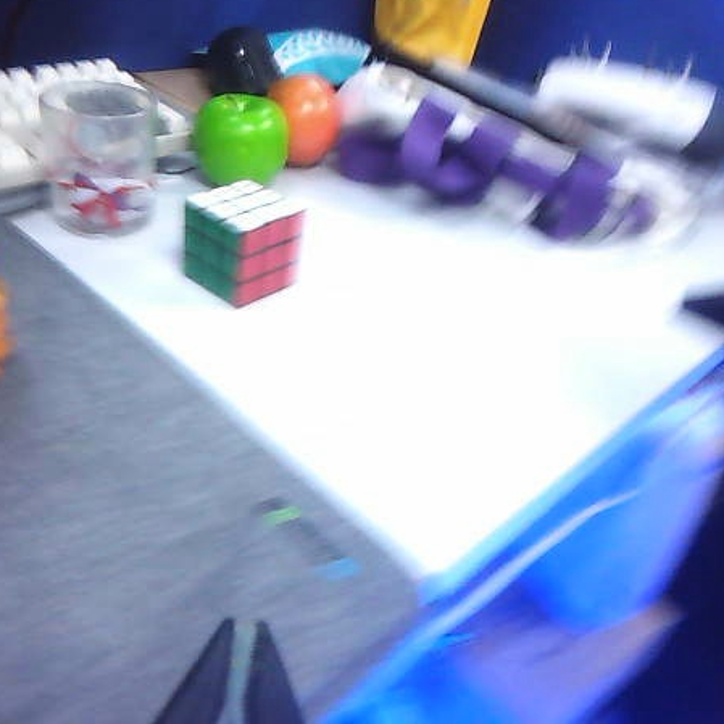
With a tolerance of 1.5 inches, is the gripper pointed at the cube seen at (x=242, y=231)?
nope

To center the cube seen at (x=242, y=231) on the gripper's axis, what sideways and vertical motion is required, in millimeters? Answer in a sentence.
To center the cube seen at (x=242, y=231) on the tool axis, the gripper moves 38 millimeters to the left and 77 millimeters down.

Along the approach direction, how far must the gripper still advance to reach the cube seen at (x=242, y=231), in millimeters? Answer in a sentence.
Moving straight along its axis, the tool tip reaches the level of the cube seen at (x=242, y=231) after 351 millimeters.

